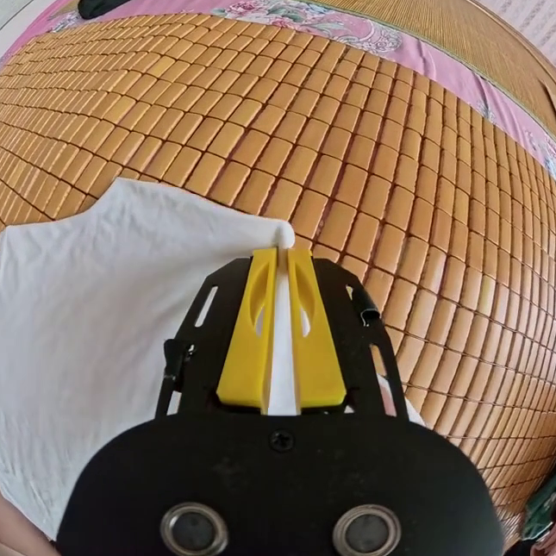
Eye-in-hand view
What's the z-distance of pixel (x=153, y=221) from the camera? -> around 6.4 in
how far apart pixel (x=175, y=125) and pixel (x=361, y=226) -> around 7.4 in
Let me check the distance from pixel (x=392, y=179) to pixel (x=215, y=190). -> around 5.8 in
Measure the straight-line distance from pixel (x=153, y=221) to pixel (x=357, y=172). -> around 6.5 in
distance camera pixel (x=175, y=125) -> around 7.1 in
